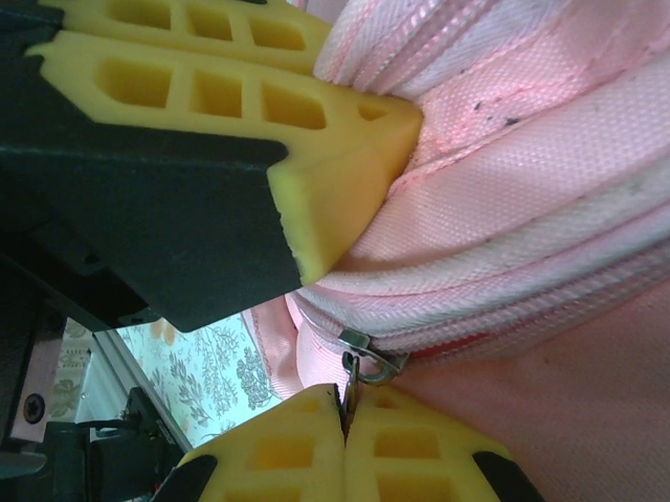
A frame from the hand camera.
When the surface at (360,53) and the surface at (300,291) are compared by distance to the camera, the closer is the surface at (360,53).
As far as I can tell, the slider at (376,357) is four inches from the camera.
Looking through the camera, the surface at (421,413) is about three inches away.
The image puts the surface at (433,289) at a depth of three inches.
